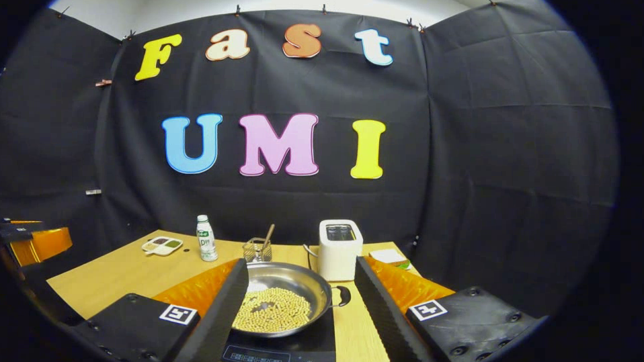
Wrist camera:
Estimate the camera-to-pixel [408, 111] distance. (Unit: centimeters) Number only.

100.4

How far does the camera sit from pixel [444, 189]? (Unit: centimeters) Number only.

97.2

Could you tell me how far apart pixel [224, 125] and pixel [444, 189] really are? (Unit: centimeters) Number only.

112.1

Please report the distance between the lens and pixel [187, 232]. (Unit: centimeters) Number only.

94.7

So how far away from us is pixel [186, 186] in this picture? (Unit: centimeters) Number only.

92.3

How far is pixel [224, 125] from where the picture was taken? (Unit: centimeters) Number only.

89.7

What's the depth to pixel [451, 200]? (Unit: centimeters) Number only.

92.2

